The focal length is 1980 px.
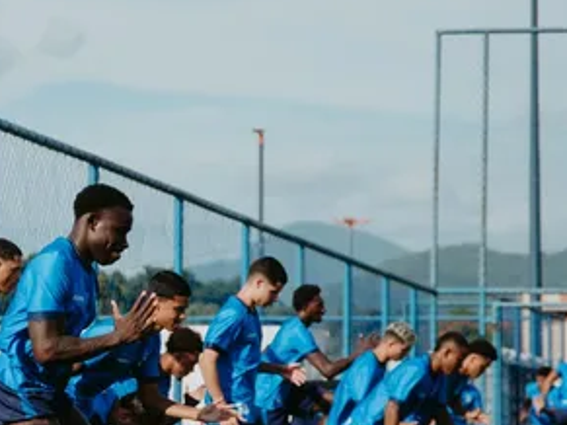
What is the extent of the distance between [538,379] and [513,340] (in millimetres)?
2784

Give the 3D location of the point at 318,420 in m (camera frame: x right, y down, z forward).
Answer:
(0.37, 2.20, 21.08)

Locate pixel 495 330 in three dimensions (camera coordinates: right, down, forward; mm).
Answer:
(3082, 1720, 29183)

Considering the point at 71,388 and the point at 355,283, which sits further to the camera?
the point at 355,283

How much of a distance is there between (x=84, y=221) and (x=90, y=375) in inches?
110

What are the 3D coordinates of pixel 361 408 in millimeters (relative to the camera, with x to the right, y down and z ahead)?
(591, 1483, 15078)

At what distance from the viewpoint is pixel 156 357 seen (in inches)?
418

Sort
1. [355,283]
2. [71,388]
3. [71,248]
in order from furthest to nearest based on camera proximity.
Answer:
1. [355,283]
2. [71,388]
3. [71,248]

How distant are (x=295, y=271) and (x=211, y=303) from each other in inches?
128

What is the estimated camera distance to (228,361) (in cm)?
1277

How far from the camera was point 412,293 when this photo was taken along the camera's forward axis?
26.7 meters

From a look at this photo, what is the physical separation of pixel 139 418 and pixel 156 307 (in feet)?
15.9

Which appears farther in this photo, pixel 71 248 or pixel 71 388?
pixel 71 388

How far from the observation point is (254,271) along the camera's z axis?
42.7 ft

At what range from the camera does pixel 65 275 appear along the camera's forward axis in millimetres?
7921

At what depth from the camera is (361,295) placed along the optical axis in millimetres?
24912

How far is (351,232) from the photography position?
62.3 m

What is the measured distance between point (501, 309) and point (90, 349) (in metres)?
21.9

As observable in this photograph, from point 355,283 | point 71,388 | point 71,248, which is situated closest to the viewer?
point 71,248

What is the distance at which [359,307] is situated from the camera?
25.0 meters

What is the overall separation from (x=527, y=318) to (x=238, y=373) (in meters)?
17.8

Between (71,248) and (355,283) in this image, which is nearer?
(71,248)

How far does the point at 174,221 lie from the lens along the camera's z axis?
1764cm
